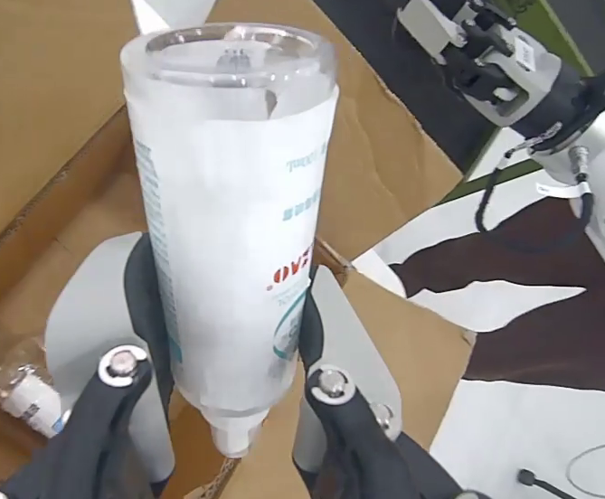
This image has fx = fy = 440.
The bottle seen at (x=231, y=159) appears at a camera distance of 0.08m.
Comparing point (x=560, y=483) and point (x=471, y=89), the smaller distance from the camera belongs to point (x=471, y=89).
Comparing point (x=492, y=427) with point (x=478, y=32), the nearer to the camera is point (x=478, y=32).
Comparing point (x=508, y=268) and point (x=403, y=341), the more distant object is point (x=508, y=268).
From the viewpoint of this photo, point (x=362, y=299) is 0.40m away.
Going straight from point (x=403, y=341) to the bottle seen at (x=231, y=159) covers 0.33m.
